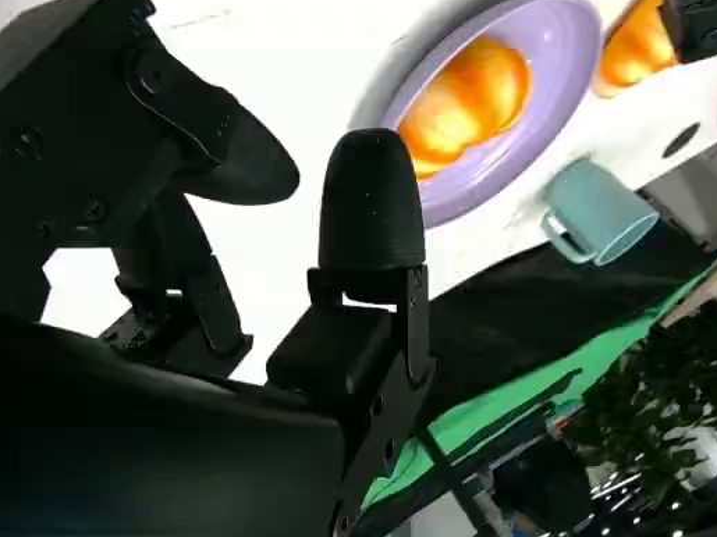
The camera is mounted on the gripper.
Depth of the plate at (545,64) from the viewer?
about 395 millimetres
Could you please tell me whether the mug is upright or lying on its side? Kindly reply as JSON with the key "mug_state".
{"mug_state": "lying on its side"}
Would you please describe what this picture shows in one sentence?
A black robotic gripper reaches over a white surface holding a purple dish with a shiny orange item in it and a blue-green mug, with green and black material and leafy foliage nearby.
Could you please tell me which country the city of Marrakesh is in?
Morocco
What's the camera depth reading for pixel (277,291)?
about 435 millimetres
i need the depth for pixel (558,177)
about 575 millimetres
